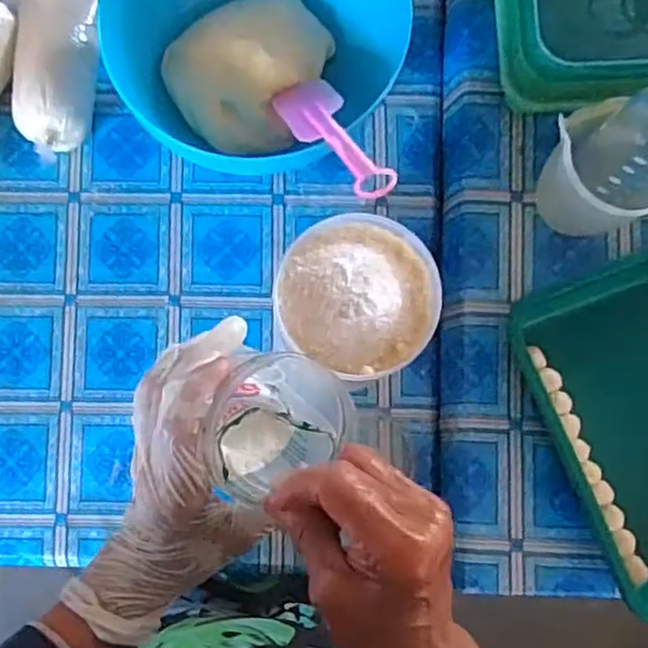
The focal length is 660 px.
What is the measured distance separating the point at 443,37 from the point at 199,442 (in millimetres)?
499

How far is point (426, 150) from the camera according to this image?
647 mm

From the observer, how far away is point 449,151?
64.1 centimetres

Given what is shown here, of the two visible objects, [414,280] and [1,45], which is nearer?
[414,280]

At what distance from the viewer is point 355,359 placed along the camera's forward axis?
50.2 cm

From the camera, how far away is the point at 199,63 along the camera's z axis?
583 mm

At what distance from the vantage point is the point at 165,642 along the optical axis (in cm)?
46.6

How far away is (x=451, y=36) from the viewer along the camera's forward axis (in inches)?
26.03

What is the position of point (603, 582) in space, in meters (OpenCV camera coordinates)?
(0.221, 0.210, 0.543)

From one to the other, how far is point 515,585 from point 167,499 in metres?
0.33

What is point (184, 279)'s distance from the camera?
60.1cm

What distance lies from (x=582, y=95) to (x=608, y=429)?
0.29 m

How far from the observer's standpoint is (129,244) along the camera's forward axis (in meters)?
0.60

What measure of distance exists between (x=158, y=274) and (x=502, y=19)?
0.35 m

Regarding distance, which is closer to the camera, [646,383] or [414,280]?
[414,280]

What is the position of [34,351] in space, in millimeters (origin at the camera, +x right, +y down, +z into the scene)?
(-262, 26, 570)

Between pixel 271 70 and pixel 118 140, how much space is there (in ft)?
0.51

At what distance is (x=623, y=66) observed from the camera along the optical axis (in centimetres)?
54.3

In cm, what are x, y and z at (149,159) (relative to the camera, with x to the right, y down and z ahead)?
(-16.4, -14.9, 61.5)

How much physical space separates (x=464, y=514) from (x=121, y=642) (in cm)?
30.4

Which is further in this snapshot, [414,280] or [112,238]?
[112,238]
